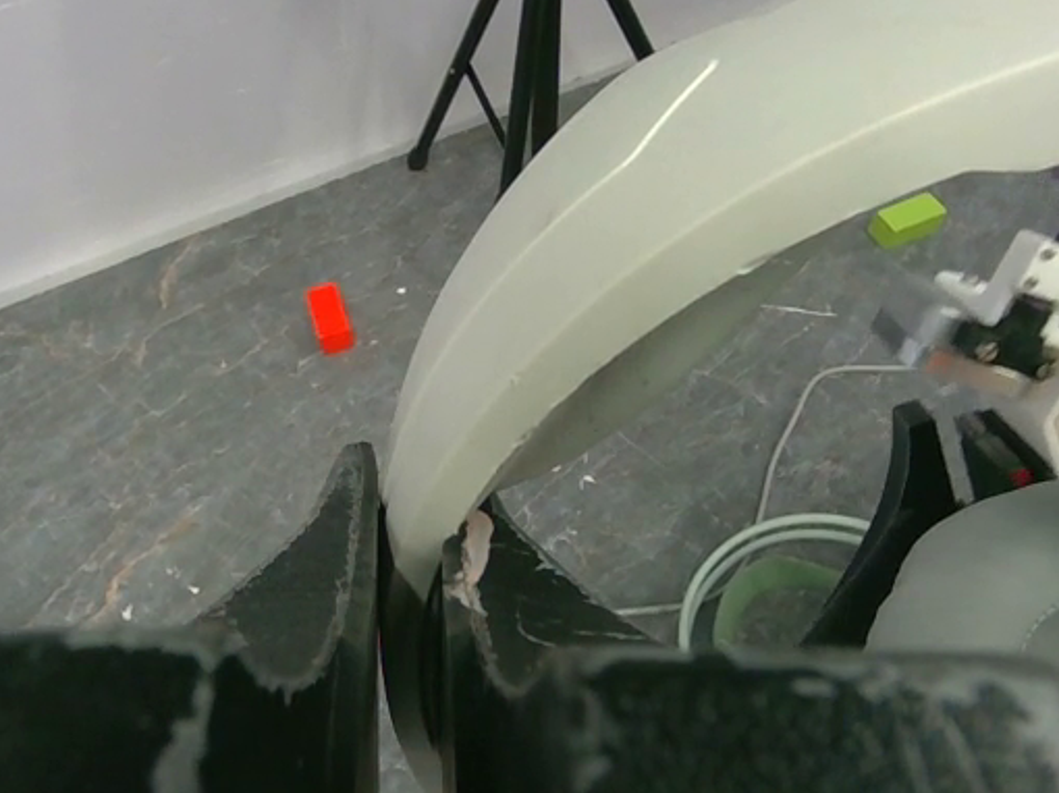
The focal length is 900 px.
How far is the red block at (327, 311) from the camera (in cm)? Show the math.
True size ≈ 5.8 cm
Opposite edges: (319, 284), (340, 351)
Size in the image = √((340 - 319)² + (351 - 284)²) = 70 px
Distance = focal length · true size / size in the image = 900 · 5.8 / 70 = 74.6 cm
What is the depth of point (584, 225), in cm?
9.2
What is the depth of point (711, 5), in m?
0.892
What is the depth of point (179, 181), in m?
0.799
